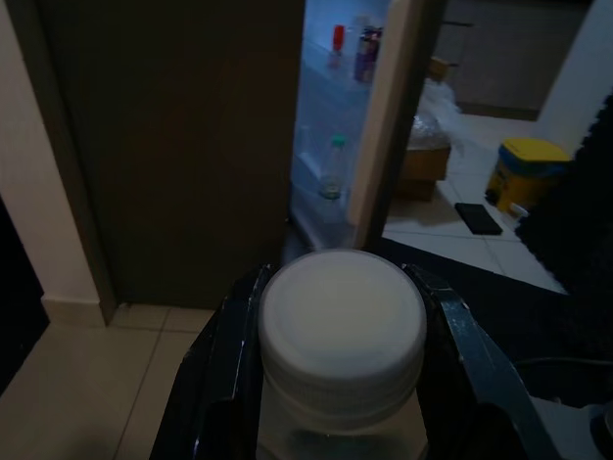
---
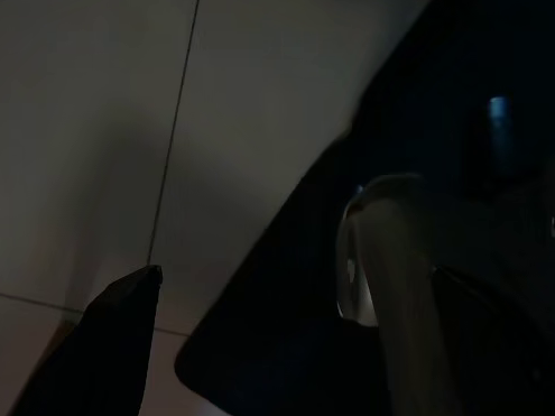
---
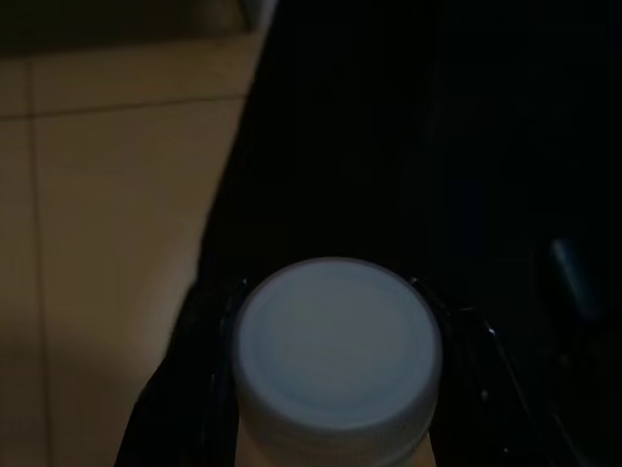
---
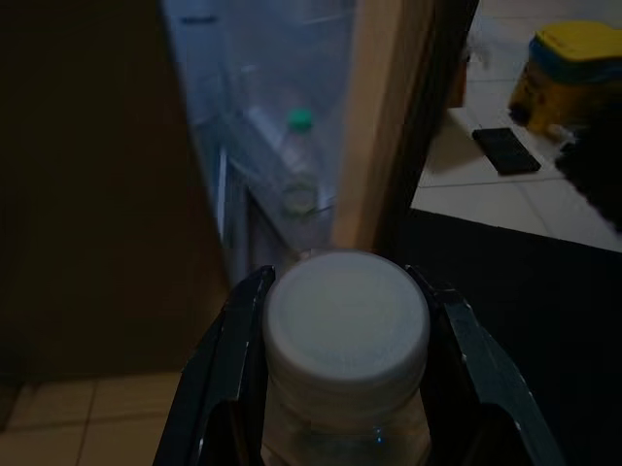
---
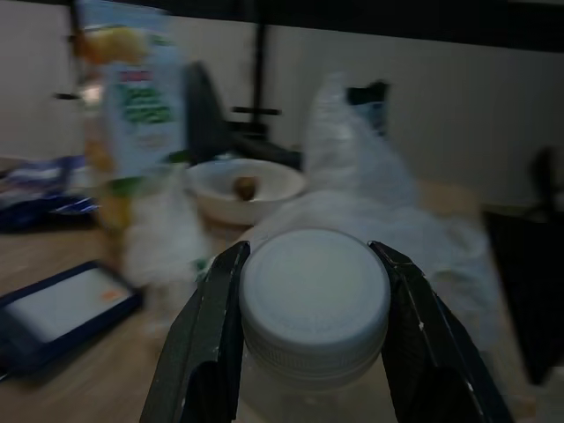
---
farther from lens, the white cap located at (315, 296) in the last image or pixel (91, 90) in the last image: pixel (91, 90) in the last image
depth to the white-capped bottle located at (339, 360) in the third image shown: 7.6 cm
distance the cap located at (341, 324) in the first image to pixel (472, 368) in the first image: 2.4 cm
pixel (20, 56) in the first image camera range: 66.0 cm
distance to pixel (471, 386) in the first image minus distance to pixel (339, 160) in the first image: -103.9 cm
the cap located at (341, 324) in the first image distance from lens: 7.7 cm
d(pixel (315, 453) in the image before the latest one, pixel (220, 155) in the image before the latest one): 76.1 cm
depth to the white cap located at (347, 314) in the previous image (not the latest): 8.0 cm
